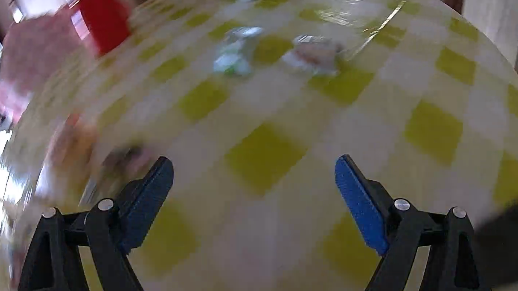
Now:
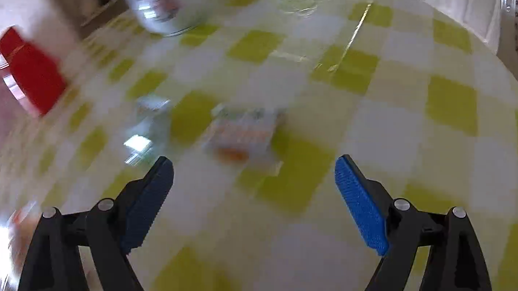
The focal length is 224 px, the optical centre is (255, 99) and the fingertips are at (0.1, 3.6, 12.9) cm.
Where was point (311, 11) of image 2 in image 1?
out of view
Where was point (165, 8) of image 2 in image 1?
out of view
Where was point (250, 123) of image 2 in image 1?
[321, 46]
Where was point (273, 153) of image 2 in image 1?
[335, 65]
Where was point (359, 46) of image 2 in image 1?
[394, 23]
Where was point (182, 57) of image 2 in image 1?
[258, 14]
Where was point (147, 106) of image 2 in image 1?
[238, 34]
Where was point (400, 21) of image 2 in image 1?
[425, 14]
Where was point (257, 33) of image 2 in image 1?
[319, 6]
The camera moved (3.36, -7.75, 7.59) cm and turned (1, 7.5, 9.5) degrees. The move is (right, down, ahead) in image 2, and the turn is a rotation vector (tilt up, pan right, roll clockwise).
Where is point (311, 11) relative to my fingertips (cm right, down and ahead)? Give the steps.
In image 1: out of view, so can't triangulate
Estimated depth ≈ 28.1 cm
Right of the camera ≈ 7.6 cm
Down from the camera ≈ -11.9 cm
Offset = (right, down, depth) - fingertips = (7.6, -11.9, 28.1) - (0.1, 3.6, 12.9) = (7.5, -15.5, 15.2) cm
Between the fingers? no
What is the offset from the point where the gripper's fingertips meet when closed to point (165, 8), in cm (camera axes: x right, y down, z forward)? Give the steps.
In image 1: out of view, so can't triangulate
Estimated depth ≈ 29.1 cm
Right of the camera ≈ -13.1 cm
Down from the camera ≈ -13.4 cm
Offset = (right, down, depth) - fingertips = (-13.1, -13.4, 29.1) - (0.1, 3.6, 12.9) = (-13.2, -17.0, 16.2) cm
Between the fingers? no
